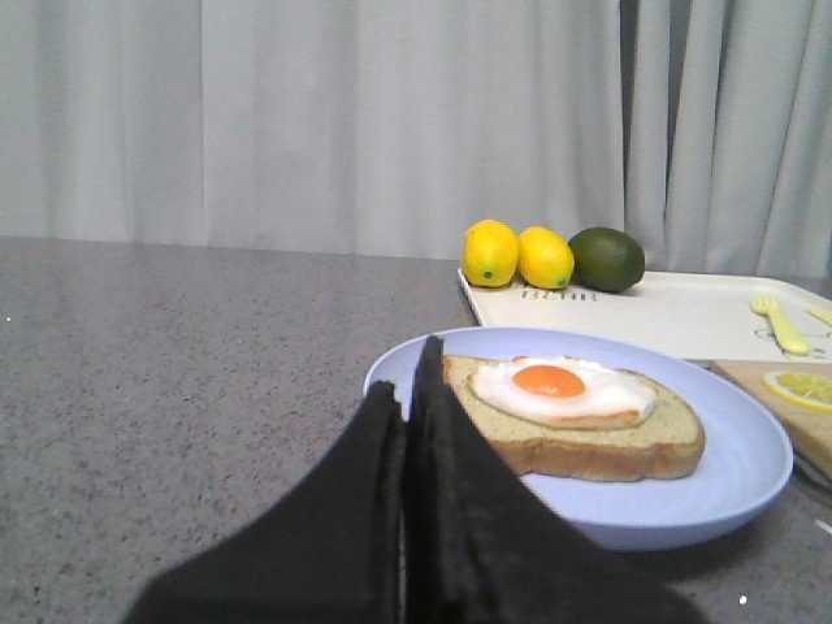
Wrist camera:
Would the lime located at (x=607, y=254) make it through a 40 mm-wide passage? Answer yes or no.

No.

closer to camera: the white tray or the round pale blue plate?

The round pale blue plate.

